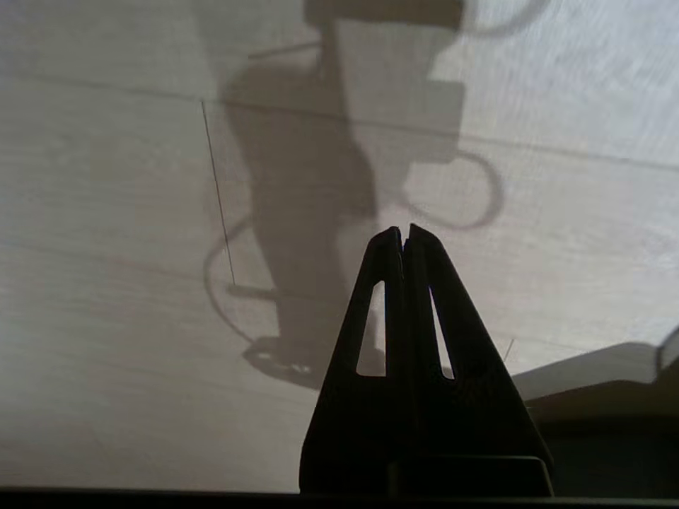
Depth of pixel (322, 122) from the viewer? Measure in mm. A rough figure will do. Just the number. 336
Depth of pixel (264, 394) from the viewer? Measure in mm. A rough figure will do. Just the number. 599
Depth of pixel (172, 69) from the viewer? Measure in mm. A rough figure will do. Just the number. 337
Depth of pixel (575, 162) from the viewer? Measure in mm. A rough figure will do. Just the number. 311
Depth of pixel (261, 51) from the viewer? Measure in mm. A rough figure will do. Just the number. 313
